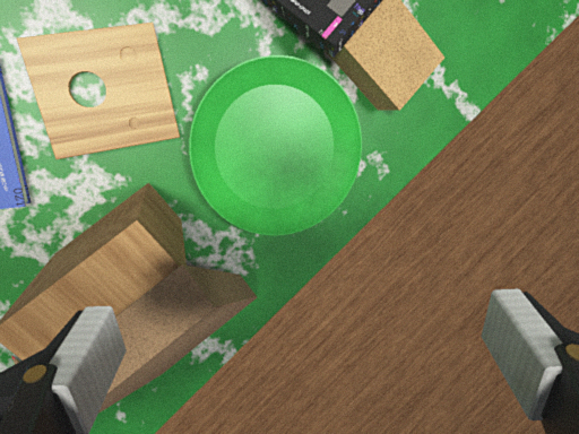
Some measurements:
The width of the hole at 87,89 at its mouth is 2.9 cm.
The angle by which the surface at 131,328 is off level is 30°.
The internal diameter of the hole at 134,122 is 1.0 cm.
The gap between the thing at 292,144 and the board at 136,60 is 1.3 cm.
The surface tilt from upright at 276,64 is 54°.
